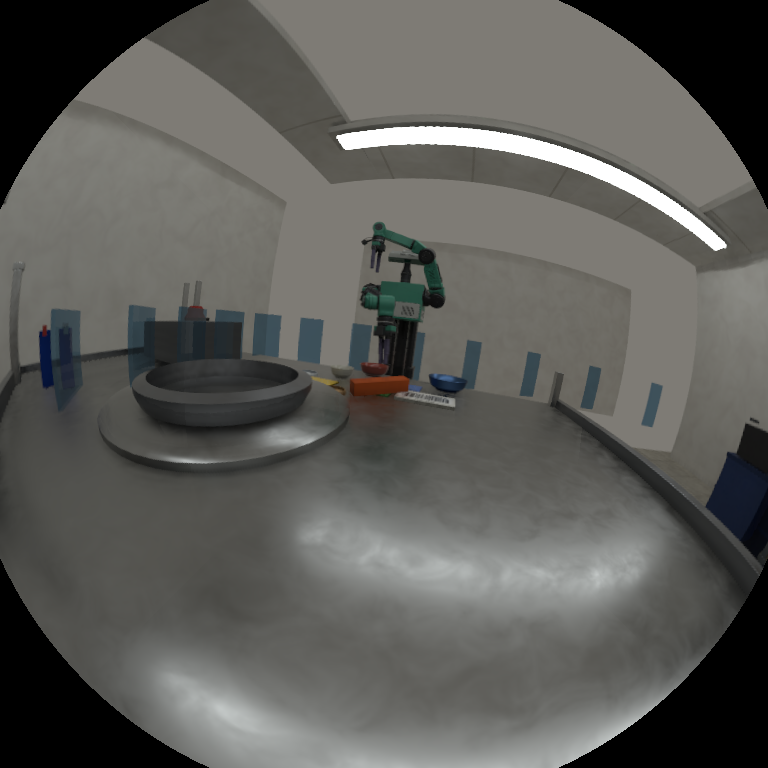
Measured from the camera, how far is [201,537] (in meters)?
0.201

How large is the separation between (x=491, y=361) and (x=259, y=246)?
526.3 centimetres

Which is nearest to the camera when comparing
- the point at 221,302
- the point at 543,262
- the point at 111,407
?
the point at 111,407

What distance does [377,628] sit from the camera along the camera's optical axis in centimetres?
14.9

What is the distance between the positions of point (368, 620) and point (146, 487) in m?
0.349

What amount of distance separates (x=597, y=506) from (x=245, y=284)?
14.478 feet

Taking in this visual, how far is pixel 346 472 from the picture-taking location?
0.410 metres

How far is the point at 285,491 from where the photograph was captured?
1.082ft

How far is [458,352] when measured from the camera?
221.87 inches

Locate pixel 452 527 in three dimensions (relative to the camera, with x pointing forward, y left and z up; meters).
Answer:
(0.297, -0.092, -0.193)

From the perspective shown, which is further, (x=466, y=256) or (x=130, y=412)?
(x=466, y=256)

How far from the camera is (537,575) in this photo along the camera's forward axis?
0.656 ft

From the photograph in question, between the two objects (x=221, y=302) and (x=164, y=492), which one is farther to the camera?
(x=221, y=302)

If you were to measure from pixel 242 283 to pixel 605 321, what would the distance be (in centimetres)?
775.0

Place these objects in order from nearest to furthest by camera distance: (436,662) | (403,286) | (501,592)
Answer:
(436,662)
(501,592)
(403,286)

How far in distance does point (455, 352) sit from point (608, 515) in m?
5.595

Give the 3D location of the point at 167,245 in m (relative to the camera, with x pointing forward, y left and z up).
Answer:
(1.897, 2.549, 1.631)

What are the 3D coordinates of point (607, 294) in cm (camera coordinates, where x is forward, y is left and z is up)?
(430.5, -555.2, 222.3)

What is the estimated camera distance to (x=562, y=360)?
497.2 cm

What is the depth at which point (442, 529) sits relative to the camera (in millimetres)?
293

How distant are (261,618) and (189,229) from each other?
3.735 meters

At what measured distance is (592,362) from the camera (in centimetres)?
473.6

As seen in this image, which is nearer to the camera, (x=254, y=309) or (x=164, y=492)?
(x=164, y=492)
